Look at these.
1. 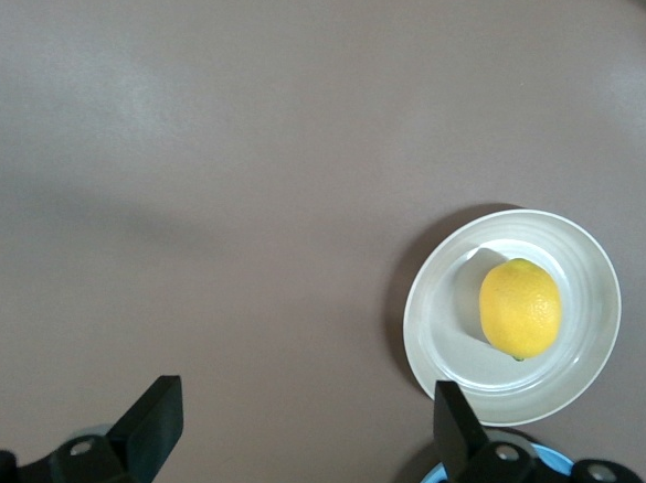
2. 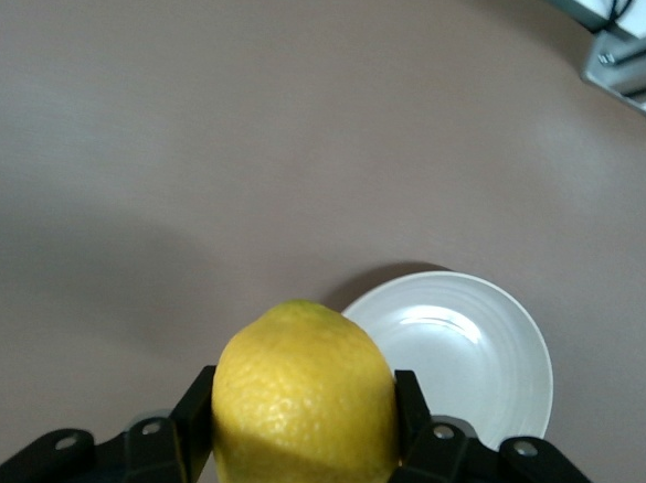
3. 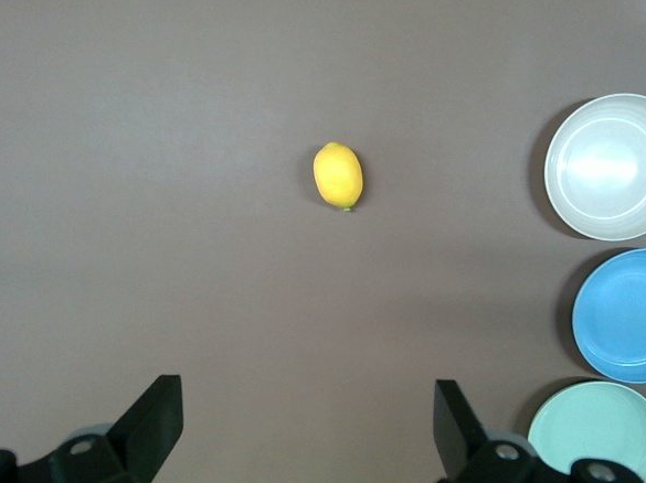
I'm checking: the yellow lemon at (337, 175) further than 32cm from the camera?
Yes
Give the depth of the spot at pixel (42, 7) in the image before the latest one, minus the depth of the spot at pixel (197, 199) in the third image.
-34.6cm
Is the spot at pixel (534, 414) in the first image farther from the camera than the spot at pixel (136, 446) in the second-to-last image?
Yes
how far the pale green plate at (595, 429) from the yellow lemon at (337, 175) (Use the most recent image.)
54.7cm
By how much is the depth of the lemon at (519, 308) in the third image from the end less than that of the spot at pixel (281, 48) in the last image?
26.0cm
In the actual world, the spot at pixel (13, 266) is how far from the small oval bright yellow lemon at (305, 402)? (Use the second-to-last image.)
25.5cm
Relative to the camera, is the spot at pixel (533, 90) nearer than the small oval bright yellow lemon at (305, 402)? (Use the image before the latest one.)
No
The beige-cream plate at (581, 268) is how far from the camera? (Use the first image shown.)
37.3cm
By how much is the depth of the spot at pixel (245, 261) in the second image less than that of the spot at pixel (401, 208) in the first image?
6.2cm
